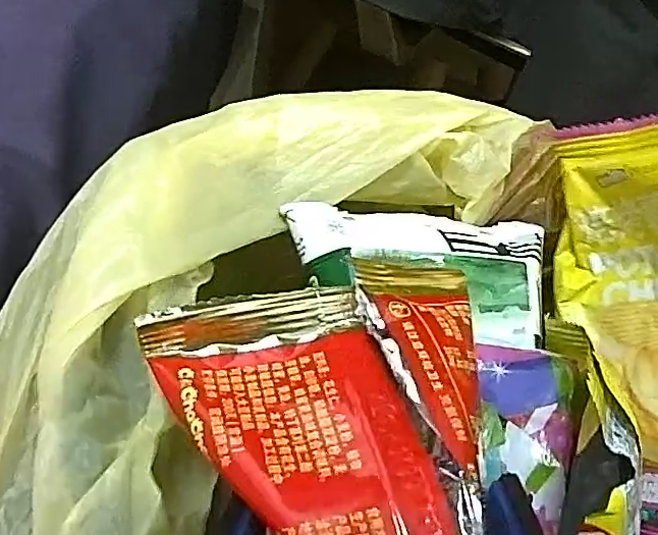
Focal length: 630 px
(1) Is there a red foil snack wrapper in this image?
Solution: yes
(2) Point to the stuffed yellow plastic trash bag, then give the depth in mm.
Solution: (52, 431), 111 millimeters
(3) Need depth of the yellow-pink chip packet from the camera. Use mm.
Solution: 145 millimeters
